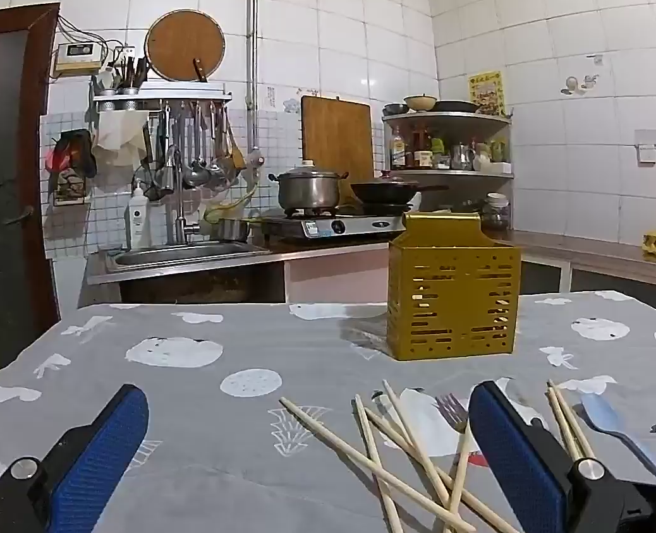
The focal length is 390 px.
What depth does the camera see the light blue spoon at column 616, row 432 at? Roughly 23.6 cm.
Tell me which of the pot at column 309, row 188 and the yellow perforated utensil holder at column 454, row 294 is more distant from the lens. the pot
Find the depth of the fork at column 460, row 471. About 22.1 cm from the camera.
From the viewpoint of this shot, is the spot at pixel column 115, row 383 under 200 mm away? no
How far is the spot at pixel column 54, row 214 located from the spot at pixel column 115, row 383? roughly 129.9 cm
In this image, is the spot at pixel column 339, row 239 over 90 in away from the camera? no
